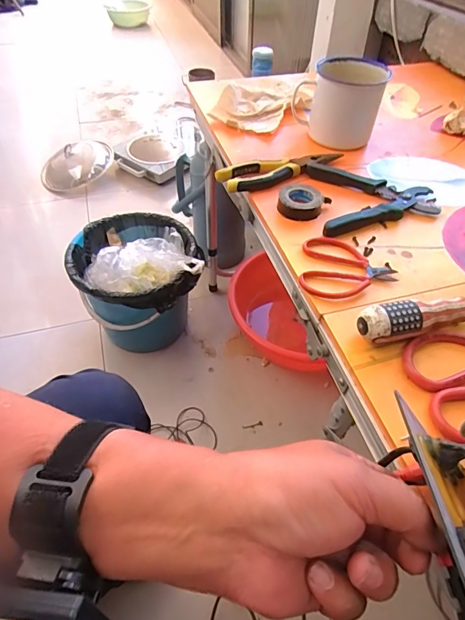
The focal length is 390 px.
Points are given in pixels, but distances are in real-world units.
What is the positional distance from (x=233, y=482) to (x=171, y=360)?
2.675 ft

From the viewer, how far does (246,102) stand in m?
0.65

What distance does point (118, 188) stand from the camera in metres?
1.49

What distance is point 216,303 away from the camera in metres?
1.11

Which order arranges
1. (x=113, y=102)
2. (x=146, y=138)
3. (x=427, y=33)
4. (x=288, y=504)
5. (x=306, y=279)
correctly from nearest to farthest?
(x=288, y=504) → (x=306, y=279) → (x=427, y=33) → (x=146, y=138) → (x=113, y=102)

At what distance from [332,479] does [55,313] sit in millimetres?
1055

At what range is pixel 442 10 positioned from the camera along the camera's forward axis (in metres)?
0.77

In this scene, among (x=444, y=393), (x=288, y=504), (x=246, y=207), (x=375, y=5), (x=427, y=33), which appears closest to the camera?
(x=288, y=504)

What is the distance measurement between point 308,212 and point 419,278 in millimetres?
147

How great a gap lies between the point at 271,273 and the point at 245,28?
1800mm

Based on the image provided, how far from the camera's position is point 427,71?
785 mm

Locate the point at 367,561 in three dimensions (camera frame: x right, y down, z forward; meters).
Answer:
(0.064, 0.120, 0.189)

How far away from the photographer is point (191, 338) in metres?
1.04

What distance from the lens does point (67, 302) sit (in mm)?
1118

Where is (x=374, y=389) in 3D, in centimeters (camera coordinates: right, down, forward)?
(12.2, 6.8, 33.7)

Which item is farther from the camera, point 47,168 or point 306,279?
point 47,168

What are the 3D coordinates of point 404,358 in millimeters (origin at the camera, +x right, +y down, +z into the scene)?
(152, 43, 347)

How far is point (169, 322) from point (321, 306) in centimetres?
63.6

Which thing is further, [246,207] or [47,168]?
[47,168]

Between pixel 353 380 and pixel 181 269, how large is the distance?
0.56m

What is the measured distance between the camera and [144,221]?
3.194ft

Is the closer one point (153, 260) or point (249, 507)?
point (249, 507)

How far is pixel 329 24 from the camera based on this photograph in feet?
3.14
